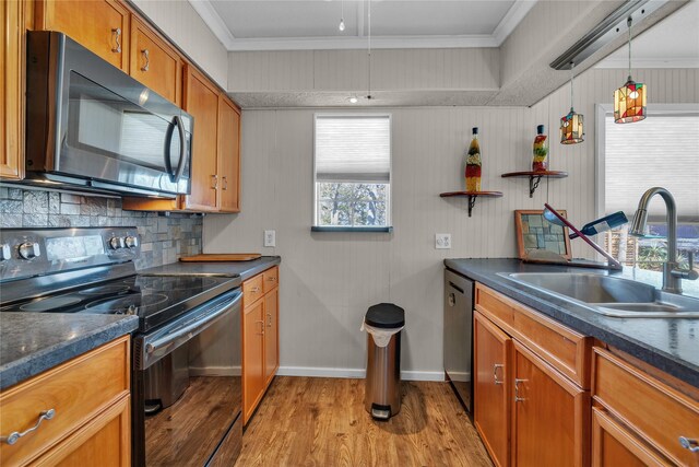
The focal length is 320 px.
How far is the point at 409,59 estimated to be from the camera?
217cm

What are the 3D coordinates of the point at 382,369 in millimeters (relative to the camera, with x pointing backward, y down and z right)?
(-1980, 848, 209)

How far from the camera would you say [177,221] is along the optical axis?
2217 mm

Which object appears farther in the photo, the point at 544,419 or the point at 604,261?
the point at 604,261

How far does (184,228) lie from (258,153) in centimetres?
79

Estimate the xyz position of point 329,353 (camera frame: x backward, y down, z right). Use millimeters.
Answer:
(-2492, 946, -159)

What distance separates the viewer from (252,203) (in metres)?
2.53

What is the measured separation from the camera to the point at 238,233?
2527 millimetres

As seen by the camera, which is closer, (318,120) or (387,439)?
(387,439)

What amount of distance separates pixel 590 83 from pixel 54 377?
10.8 ft

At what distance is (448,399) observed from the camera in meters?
2.18

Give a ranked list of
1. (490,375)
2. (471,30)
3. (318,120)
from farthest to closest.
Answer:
(318,120), (471,30), (490,375)

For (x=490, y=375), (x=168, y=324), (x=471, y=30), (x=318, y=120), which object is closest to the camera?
(x=168, y=324)

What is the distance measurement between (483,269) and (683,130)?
1970 millimetres

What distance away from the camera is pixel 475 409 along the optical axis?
5.92 feet

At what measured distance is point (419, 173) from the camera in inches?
96.6

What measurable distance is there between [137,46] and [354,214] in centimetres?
164

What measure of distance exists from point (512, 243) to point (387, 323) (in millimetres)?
1236

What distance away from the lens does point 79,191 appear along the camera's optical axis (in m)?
1.39

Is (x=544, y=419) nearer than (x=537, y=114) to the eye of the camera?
Yes

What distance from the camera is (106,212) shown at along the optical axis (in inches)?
62.7

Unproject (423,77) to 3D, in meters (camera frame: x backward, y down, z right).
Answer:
(-2.16, -1.07, 0.50)

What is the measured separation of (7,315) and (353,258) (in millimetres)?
1890
